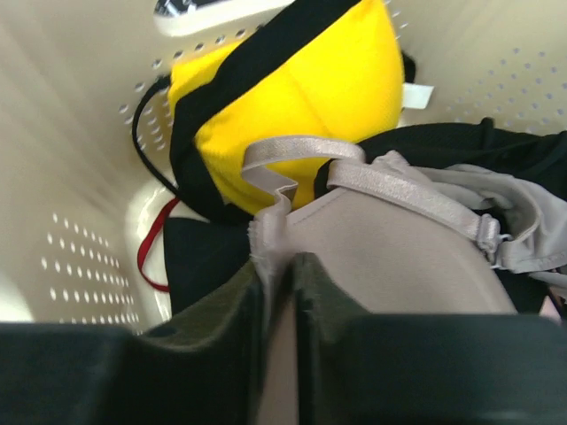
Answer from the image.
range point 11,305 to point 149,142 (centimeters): 11.2
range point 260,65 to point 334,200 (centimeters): 7.5
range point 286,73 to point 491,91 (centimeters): 12.6
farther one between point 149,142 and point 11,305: point 149,142
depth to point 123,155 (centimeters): 19.5
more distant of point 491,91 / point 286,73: point 491,91
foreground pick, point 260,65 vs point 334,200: point 334,200
